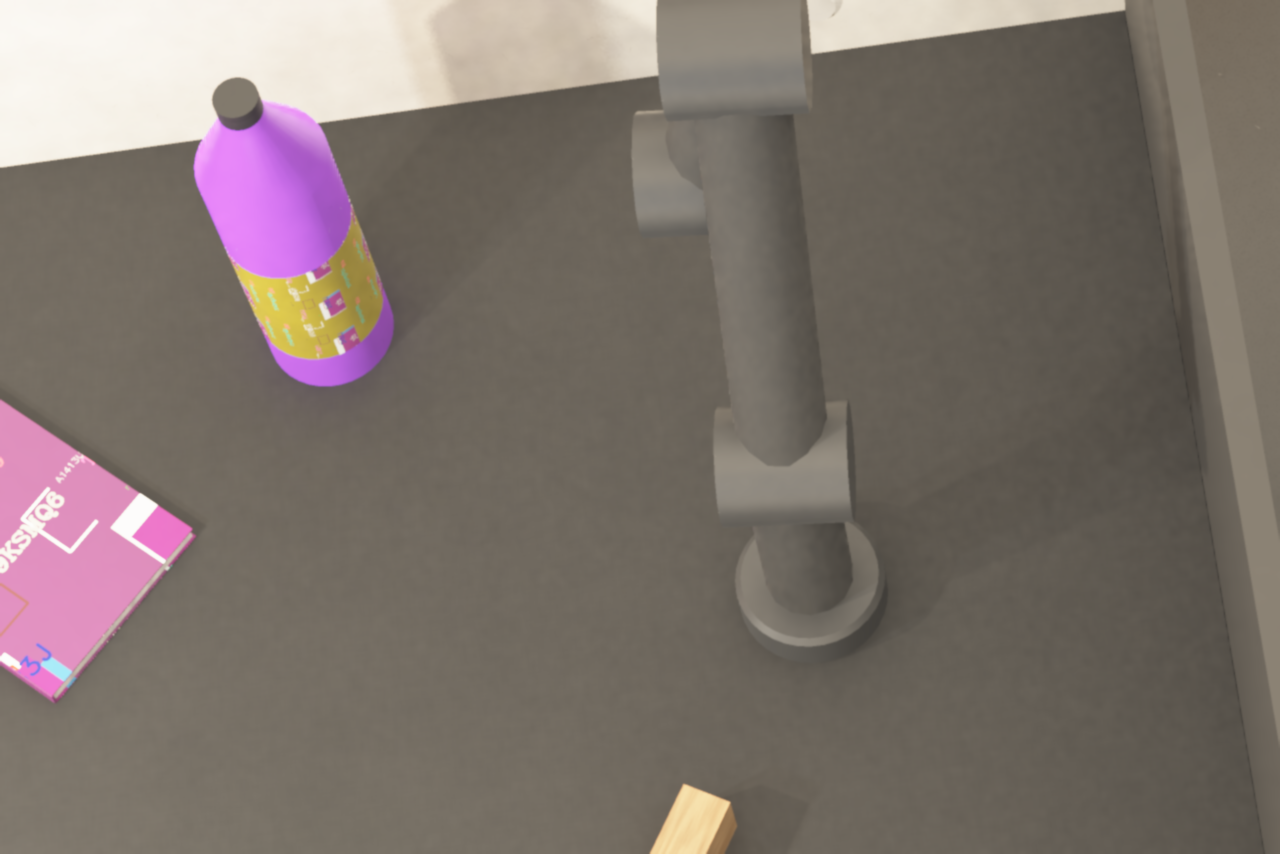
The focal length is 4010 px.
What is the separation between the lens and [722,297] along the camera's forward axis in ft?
7.777

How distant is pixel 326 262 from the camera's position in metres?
2.637

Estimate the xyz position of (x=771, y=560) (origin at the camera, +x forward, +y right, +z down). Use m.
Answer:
(2.551, 0.084, 0.085)

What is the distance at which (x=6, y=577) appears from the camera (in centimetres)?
272.3

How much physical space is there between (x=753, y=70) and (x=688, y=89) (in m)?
0.038

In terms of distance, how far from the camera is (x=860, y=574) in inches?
103.07

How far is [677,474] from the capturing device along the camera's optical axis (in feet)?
8.882

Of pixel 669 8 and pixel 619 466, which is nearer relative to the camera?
pixel 669 8

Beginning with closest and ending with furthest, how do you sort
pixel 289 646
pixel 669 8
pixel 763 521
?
1. pixel 669 8
2. pixel 763 521
3. pixel 289 646

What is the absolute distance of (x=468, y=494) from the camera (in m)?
2.720

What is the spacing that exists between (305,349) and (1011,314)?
0.481 m

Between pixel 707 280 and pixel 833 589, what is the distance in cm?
28.6

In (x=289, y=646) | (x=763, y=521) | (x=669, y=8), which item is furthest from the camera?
(x=289, y=646)

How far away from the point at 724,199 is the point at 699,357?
44.3cm

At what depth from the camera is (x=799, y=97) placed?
224.5 centimetres

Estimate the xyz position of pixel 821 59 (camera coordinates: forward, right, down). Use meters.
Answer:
(2.841, 0.129, -0.260)

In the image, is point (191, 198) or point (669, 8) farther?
point (191, 198)

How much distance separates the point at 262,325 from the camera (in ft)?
8.952

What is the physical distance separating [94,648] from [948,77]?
0.716m

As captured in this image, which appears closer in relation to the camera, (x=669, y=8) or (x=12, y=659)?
(x=669, y=8)

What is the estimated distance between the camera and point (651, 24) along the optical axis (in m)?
2.793

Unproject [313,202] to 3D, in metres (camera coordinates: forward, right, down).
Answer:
(2.578, -0.210, -0.144)

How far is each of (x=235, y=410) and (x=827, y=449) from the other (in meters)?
0.518
